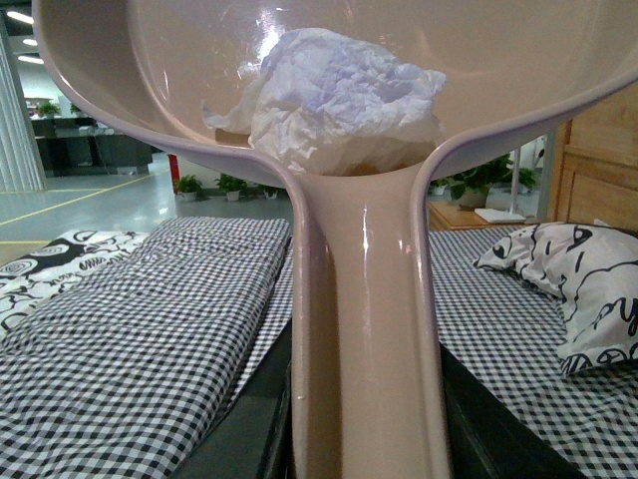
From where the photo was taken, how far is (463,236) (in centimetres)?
152.1

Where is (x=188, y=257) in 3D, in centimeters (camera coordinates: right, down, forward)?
(-38.8, 3.8, 118.8)

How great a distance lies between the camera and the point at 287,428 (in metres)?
0.070

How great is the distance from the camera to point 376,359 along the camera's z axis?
0.267ft

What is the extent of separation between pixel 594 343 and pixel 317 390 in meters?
0.807

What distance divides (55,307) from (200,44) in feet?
2.940

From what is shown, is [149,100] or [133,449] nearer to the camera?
[149,100]

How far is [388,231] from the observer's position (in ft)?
0.301

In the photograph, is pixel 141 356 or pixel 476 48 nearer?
pixel 476 48

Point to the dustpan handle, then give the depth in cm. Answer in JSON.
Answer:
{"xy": [363, 329], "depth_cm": 8.4}

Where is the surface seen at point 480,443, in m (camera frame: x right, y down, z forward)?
(0.028, 0.034, 0.067)

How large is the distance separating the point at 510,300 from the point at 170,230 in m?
1.173

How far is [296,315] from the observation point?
0.079 meters

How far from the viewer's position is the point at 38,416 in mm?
560

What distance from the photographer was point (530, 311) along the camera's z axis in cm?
93.5

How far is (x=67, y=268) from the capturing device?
1.285 m

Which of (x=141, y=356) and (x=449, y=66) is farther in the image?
(x=141, y=356)

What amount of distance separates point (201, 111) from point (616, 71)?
0.487 ft
